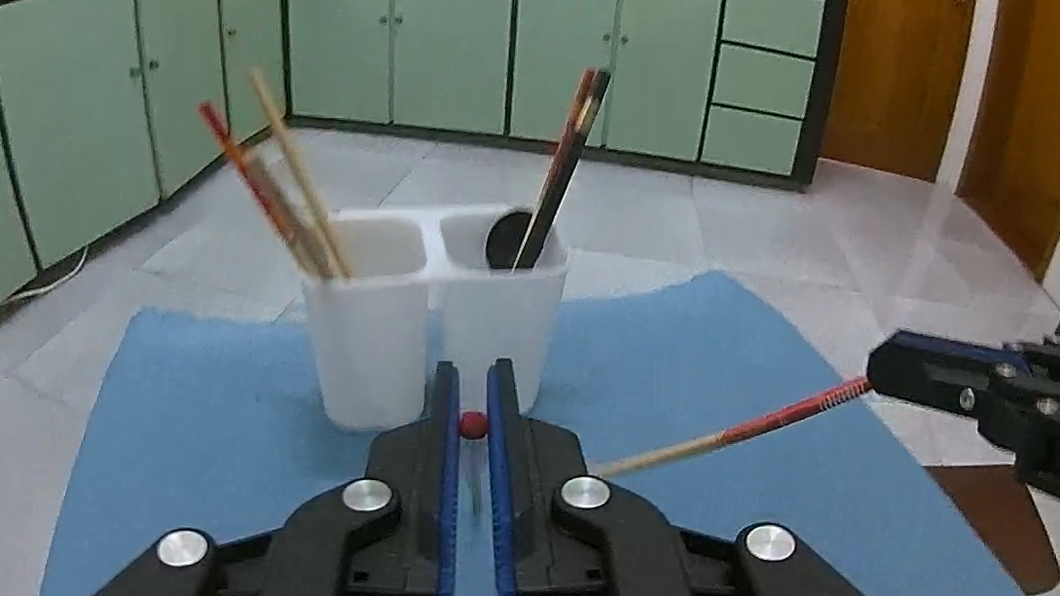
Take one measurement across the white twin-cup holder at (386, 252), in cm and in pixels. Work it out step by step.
Real size ≈ 14.0 cm
Opposite edges: (307, 324), (557, 307)
Apparent size = sqrt((557 - 307)^2 + (324 - 307)^2) = 251 px
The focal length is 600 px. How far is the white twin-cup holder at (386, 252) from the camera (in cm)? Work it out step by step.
Depth = focal length * real size / apparent size = 600 * 14.0 / 251 = 33.5 cm
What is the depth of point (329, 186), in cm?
192.5
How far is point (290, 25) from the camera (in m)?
2.26
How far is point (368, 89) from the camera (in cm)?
230.5
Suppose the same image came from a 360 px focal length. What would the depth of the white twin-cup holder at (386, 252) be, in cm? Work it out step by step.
Depth = focal length * real size / apparent size = 360 * 14.0 / 251 = 20.1 cm
